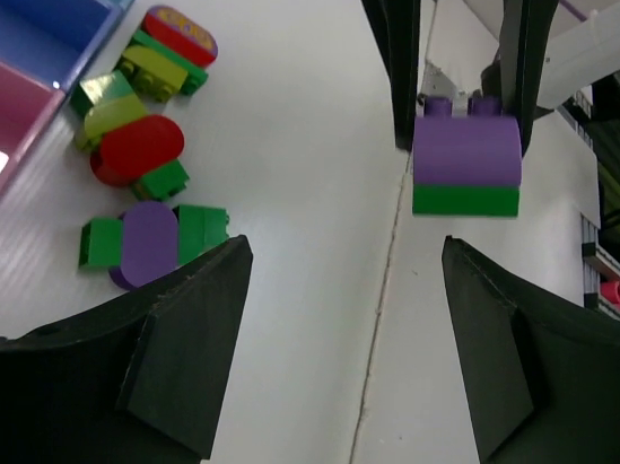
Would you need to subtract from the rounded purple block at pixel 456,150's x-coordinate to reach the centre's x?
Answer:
yes
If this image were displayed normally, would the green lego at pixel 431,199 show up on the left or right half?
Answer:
right
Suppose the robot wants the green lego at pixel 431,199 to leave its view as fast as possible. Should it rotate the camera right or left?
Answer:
left
